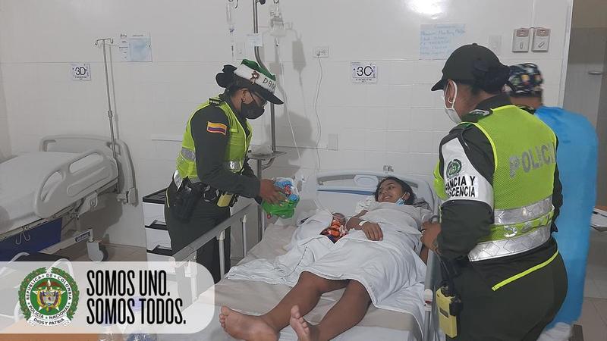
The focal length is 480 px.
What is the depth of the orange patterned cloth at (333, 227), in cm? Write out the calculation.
Edge pixels: (343, 215), (329, 239)
Real size ~ 16.0 cm
Apparent size = sqrt((343 - 329)**2 + (239 - 215)**2) = 28 px
Distance from the camera = focal length * real size / apparent size = 480 * 16.0 / 28 = 274.3 cm
